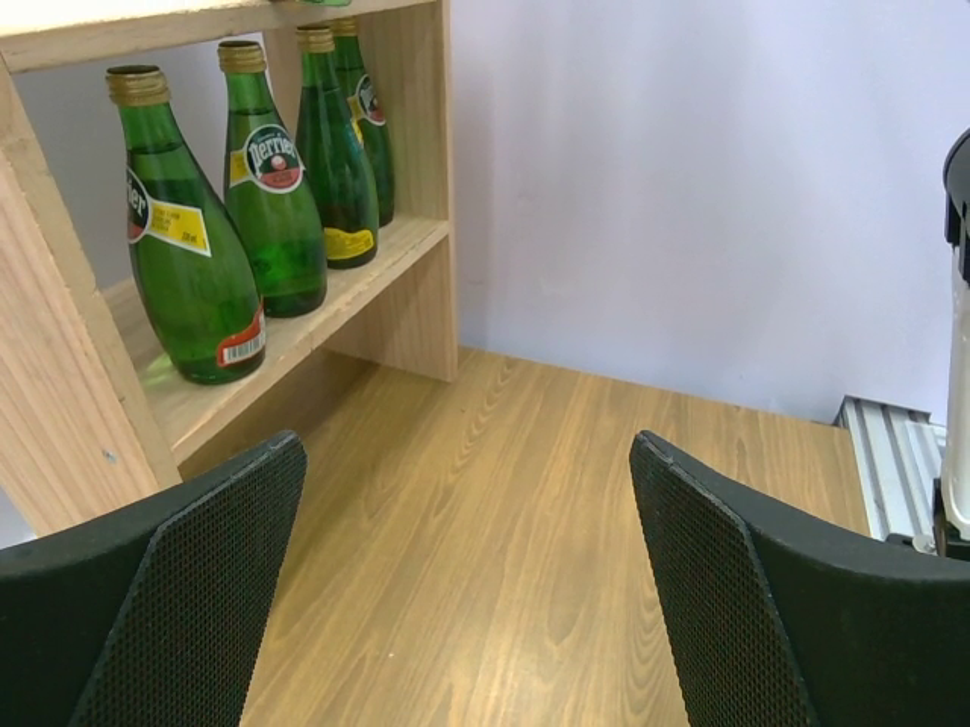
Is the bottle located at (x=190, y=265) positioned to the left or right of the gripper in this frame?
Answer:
left
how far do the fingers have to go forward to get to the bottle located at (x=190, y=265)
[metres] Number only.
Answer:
0.183
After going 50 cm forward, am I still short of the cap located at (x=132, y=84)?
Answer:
no
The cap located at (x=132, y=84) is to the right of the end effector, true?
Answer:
no
